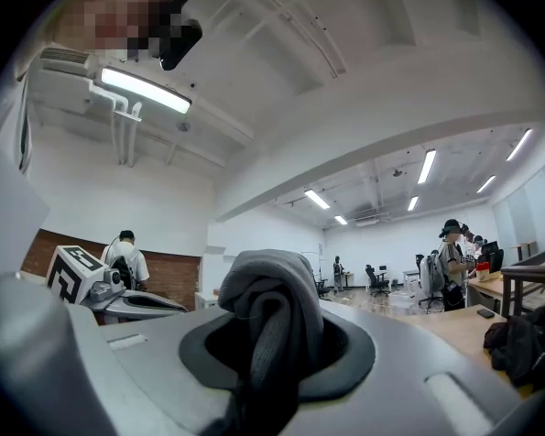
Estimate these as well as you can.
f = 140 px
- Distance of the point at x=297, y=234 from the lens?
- 547.6 centimetres
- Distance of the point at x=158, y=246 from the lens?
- 207.1 centimetres
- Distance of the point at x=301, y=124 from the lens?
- 169.6 centimetres
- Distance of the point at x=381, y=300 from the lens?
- 319.7 centimetres
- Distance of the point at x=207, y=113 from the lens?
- 175.7 centimetres
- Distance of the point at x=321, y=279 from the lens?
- 570.6 centimetres
